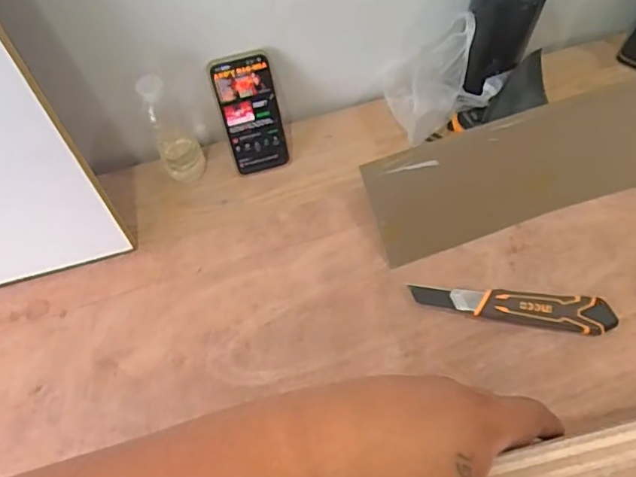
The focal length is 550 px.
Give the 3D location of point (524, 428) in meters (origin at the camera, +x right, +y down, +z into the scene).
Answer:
(0.096, 0.088, 0.257)

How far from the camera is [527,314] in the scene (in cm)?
66.7

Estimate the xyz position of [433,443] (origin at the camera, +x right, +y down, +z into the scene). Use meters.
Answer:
(0.047, 0.083, 0.224)

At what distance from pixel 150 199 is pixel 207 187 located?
79mm

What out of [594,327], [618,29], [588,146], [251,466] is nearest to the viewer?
[251,466]

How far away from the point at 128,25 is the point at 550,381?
649 mm

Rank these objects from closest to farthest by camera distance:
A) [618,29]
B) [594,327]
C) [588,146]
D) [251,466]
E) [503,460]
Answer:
1. [251,466]
2. [503,460]
3. [594,327]
4. [588,146]
5. [618,29]

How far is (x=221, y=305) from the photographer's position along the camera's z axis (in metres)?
0.70

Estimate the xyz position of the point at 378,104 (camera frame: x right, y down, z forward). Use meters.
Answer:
(0.089, -0.199, 0.819)

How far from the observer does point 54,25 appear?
579 mm

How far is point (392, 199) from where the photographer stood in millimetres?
707

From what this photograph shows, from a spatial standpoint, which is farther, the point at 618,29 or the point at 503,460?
the point at 618,29

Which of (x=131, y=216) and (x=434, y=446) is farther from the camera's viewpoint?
(x=131, y=216)

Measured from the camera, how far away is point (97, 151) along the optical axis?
75.5cm

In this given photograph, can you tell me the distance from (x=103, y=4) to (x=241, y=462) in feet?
1.86

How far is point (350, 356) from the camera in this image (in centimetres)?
67.8

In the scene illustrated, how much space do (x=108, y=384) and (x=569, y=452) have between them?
56.4 cm

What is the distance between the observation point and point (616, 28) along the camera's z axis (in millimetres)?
833

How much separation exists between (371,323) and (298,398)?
1.502 ft

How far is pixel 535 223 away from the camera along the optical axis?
729mm

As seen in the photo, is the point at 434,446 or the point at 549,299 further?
the point at 549,299

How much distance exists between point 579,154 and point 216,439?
0.67 meters

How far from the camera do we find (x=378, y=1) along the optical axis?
2.427 feet
